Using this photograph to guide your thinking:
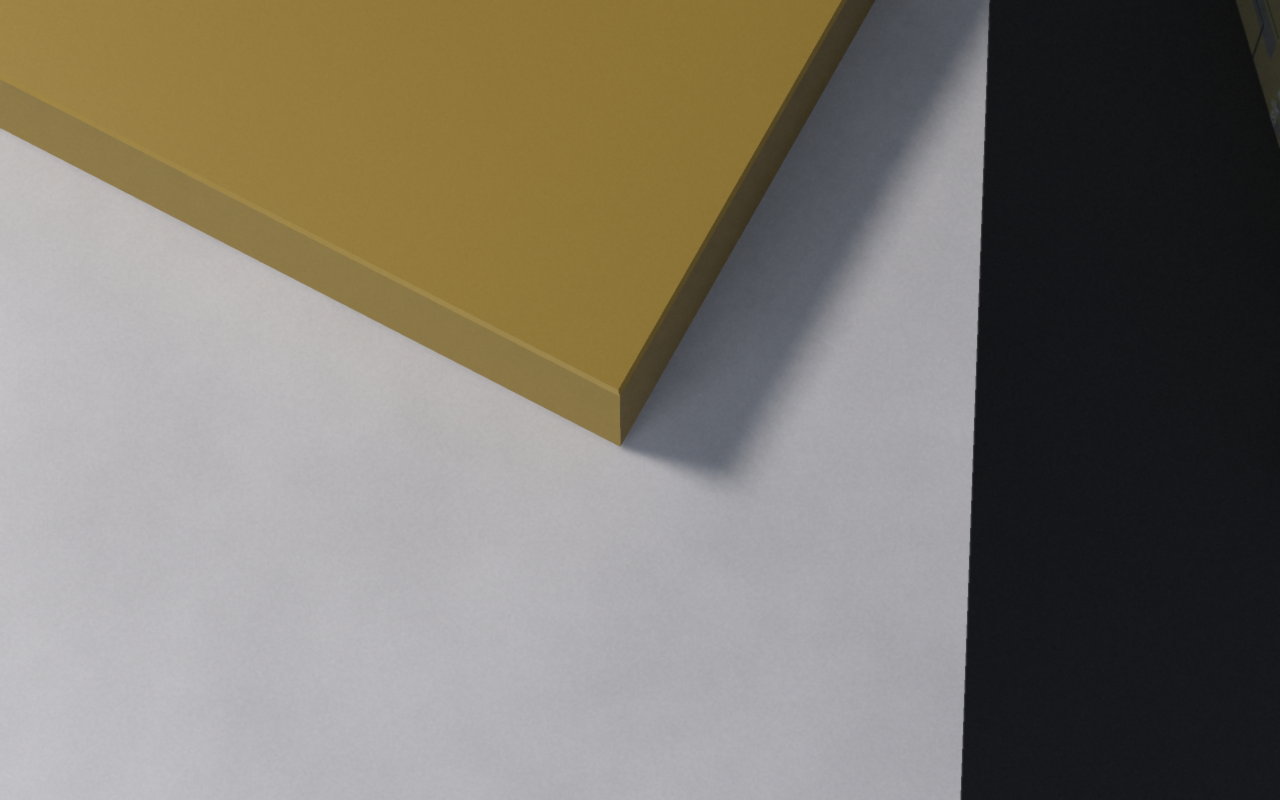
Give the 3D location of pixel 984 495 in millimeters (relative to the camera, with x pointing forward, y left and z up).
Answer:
(1285, -101, -28)

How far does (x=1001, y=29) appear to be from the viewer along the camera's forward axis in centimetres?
133.4

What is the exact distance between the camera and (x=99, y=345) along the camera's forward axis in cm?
88.2

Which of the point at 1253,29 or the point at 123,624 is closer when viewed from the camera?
the point at 123,624

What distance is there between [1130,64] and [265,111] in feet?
1.70

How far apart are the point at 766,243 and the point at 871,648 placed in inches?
3.46

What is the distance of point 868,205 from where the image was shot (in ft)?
2.93

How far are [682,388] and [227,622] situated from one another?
0.10m

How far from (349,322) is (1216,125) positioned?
19.78 inches

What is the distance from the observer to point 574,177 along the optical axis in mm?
859

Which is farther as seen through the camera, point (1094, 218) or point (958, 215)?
point (1094, 218)

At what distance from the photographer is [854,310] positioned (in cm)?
88.5

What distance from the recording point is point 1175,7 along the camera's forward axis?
1.34 metres

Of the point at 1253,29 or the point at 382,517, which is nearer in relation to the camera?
the point at 382,517

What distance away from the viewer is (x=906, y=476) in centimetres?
87.3

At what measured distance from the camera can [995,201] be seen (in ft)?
4.32

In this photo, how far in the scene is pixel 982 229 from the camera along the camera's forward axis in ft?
4.31

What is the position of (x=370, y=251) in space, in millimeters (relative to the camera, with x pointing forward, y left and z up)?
(854, 53, 29)

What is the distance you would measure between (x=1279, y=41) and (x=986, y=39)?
0.41 meters

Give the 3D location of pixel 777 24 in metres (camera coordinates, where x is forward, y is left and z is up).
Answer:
(0.869, -0.027, 0.075)

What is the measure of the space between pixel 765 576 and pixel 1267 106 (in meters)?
0.50
